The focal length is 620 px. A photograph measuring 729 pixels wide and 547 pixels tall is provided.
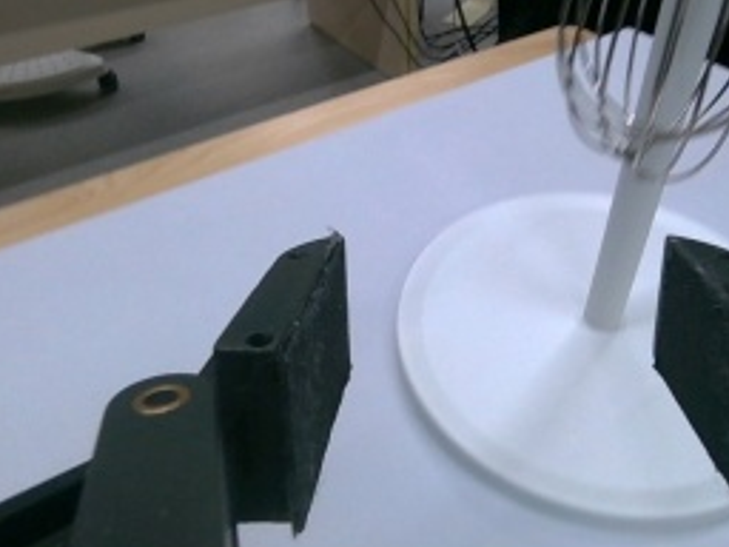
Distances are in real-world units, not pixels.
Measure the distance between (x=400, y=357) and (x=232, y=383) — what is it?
0.790 feet

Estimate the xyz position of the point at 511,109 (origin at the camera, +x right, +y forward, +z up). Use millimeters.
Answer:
(116, 475, 130)

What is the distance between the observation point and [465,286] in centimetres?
33.2

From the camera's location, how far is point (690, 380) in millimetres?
89

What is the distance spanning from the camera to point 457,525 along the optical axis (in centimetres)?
24.8

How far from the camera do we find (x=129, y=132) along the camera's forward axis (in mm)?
1742

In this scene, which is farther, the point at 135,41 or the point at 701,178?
the point at 135,41

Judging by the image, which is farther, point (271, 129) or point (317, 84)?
point (317, 84)

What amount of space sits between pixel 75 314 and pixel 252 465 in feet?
1.004

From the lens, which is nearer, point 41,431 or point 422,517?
point 422,517

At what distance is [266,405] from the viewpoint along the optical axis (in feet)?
0.243

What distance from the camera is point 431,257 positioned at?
348 millimetres

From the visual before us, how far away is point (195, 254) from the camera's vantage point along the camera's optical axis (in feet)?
1.236

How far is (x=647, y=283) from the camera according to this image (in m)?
0.321

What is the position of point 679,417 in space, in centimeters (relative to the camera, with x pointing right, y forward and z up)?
(14.1, 26.5, -6.5)

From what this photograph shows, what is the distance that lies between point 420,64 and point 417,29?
0.359ft

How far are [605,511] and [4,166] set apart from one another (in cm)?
177.8
